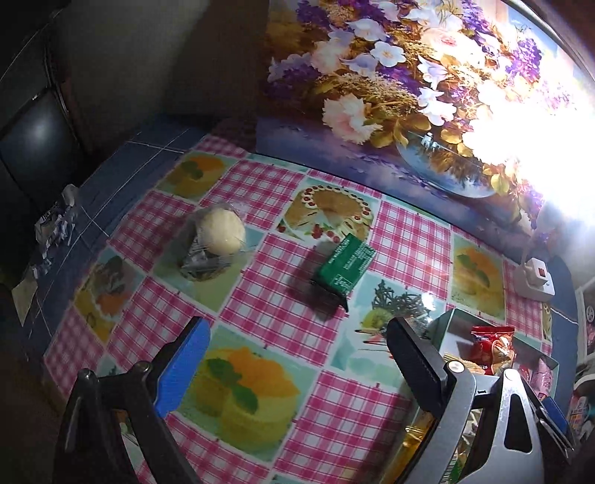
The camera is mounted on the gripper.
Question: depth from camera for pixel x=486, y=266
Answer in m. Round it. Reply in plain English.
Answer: Pixel x=486, y=266 appears at a camera distance of 0.26 m.

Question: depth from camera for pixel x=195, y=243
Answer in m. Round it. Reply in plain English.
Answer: Pixel x=195, y=243 appears at a camera distance of 0.24 m.

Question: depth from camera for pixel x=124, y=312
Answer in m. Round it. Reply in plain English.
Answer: Pixel x=124, y=312 appears at a camera distance of 0.23 m.

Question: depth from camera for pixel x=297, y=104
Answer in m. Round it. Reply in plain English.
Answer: Pixel x=297, y=104 appears at a camera distance of 0.29 m.

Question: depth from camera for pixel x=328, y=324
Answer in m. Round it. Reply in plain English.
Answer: Pixel x=328, y=324 appears at a camera distance of 0.23 m.

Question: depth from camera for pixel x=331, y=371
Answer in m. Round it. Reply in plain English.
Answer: Pixel x=331, y=371 appears at a camera distance of 0.21 m.

